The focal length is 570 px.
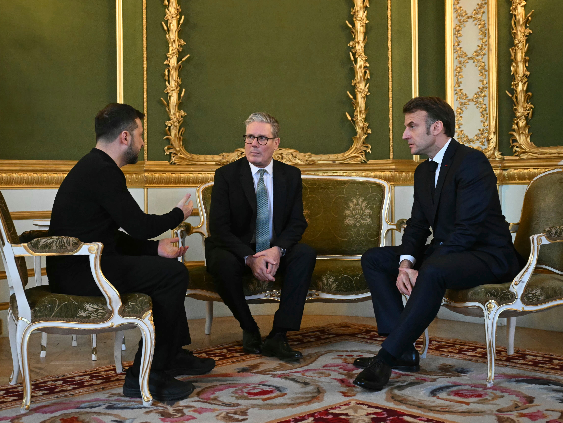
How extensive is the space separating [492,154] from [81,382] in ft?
10.3

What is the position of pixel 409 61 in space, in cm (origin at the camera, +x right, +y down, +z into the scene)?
(98, -114, 437)

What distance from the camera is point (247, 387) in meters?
2.53

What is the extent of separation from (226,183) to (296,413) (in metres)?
1.51

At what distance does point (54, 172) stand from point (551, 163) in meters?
3.42

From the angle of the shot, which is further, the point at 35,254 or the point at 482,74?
the point at 482,74

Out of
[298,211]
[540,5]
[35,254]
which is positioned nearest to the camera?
[35,254]

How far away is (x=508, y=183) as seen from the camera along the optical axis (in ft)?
13.6

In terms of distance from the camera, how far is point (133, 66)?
4.11 metres

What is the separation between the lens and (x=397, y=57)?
14.4ft

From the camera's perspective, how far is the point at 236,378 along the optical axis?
105 inches

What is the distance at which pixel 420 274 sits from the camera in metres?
2.55

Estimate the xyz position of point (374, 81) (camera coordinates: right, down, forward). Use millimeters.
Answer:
(718, -1000, 4422)

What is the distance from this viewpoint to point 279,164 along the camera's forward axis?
11.4 feet

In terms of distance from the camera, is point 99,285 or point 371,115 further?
point 371,115

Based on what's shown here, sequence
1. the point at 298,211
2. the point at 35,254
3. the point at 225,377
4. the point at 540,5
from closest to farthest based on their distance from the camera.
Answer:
1. the point at 35,254
2. the point at 225,377
3. the point at 298,211
4. the point at 540,5

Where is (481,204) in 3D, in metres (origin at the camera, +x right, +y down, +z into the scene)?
(0.92, -0.03, 2.66)

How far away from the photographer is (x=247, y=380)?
8.63ft

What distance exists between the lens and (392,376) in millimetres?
2685

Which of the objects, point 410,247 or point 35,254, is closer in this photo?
point 35,254

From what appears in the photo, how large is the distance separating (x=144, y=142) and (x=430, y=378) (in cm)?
258

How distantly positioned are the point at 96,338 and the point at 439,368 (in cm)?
201

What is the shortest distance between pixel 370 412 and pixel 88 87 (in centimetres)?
301
